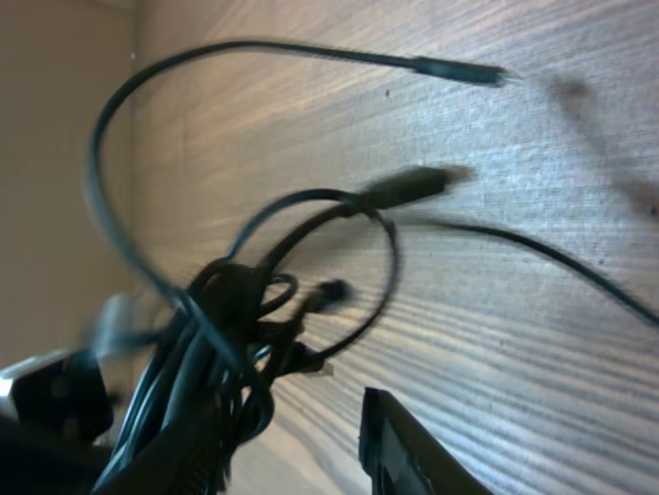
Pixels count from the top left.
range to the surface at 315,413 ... 31.6 cm.
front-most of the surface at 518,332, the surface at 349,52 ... The surface at 518,332.
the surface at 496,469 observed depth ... 20.6 cm.
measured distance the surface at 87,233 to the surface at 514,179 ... 66.0 cm.
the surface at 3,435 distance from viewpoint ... 12.9 cm.
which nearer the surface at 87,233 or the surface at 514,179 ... The surface at 514,179.
